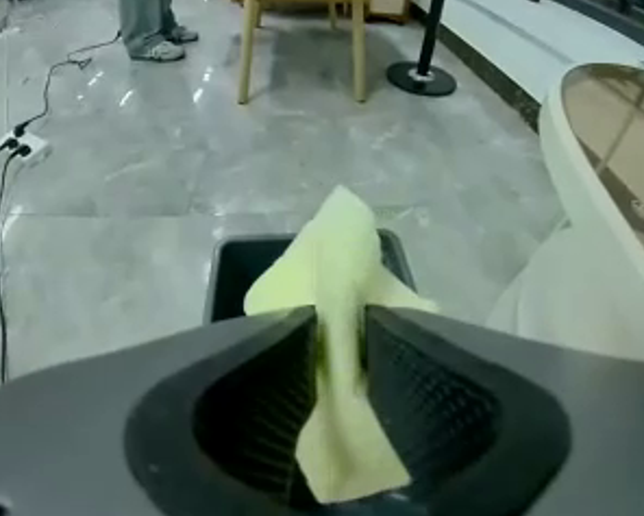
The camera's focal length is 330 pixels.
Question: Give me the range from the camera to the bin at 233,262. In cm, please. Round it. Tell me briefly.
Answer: Around 33 cm.

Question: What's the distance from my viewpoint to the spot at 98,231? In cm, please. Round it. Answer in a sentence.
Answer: I'd estimate 67 cm.

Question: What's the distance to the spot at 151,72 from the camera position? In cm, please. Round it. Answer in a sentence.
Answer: That's 109 cm.

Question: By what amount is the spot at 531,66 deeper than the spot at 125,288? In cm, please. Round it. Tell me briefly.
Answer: About 27 cm further away.

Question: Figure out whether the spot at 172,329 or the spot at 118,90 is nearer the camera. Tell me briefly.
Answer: The spot at 172,329, by the look of it.

